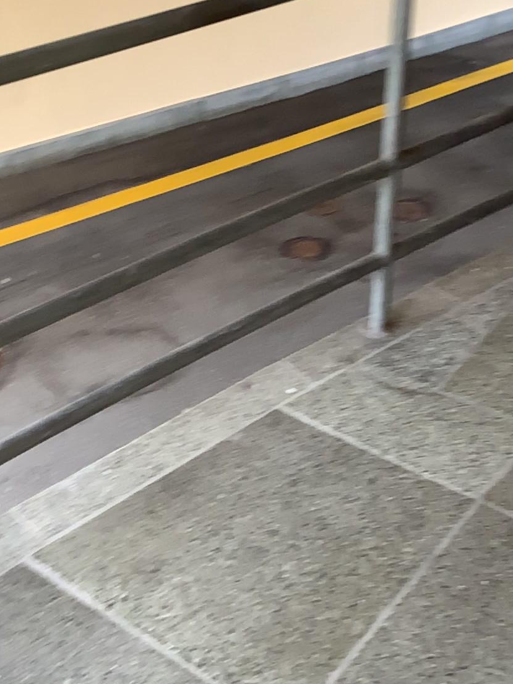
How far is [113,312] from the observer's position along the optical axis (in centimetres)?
436

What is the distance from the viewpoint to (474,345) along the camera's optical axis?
252 centimetres

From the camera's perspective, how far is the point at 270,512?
2.03 m

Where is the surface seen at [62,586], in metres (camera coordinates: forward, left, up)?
(1.87, 0.37, -0.47)

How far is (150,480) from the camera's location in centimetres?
213

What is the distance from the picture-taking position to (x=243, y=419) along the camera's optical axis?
2297 mm

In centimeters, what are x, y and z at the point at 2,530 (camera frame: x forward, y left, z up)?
(199, 52, -38)

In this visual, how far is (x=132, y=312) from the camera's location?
431 cm

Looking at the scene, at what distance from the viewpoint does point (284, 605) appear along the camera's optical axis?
72.0 inches

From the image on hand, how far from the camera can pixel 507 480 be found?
2.09m

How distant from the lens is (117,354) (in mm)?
3999

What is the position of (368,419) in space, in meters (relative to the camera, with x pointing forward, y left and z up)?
(2.27, -0.26, -0.18)
